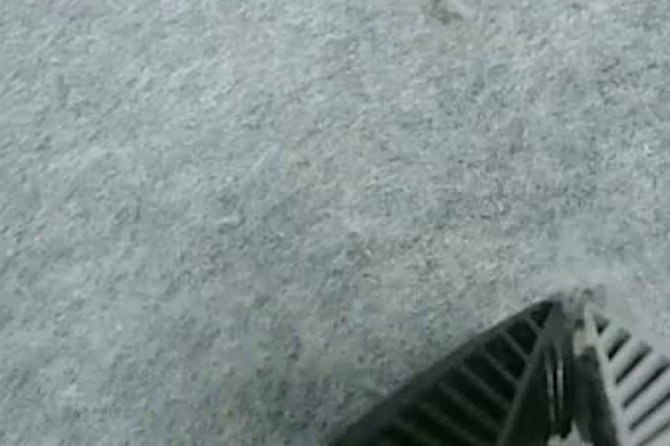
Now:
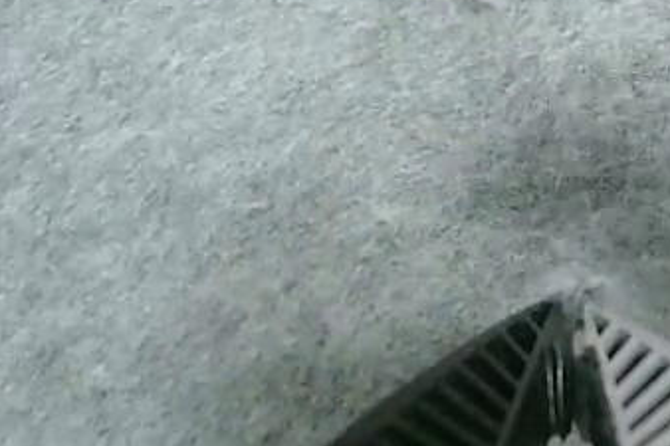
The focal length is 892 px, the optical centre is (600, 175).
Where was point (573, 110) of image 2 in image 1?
[542, 117]
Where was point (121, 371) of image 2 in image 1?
[94, 391]
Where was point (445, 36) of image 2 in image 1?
[414, 47]
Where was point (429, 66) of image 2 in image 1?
[398, 77]
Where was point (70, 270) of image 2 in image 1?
[41, 291]
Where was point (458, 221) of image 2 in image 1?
[429, 231]
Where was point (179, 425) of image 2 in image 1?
[152, 443]
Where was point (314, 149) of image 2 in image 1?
[284, 163]
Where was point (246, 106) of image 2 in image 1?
[216, 121]
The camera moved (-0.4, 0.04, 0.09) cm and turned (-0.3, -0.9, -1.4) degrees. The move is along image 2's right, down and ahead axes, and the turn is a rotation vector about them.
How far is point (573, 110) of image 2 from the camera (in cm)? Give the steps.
In image 1: (542, 117)
Lens distortion: small
Corrected for the turn = (542, 117) rotated by (0.3, 0.9, 1.4) degrees = (558, 111)
Shift in x = 558 − 573 = -15 px
Pixels from centre = 558 − 600 = -42 px
Depth = (focal length × move right − pixels from centre × move ahead) ÷ shift = (892 × (-0.4) − (-42) × 0.09) ÷ (-15) = (-356.8 − (-3.78)) ÷ (-15) = -353.02 ÷ (-15) = 23.5 cm
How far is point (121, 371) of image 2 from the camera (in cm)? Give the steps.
In image 1: (94, 391)
Lens distortion: small
Corrected for the turn = (94, 391) rotated by (0.3, 0.9, 1.4) degrees = (108, 372)
Shift in x = 108 − 121 = -13 px
Pixels from centre = 108 − 600 = -492 px
Depth = (focal length × move right − pixels from centre × move ahead) ÷ shift = (892 × (-0.4) − (-492) × 0.09) ÷ (-13) = (-356.8 − (-44.28)) ÷ (-13) = -312.52 ÷ (-13) = 24.0 cm
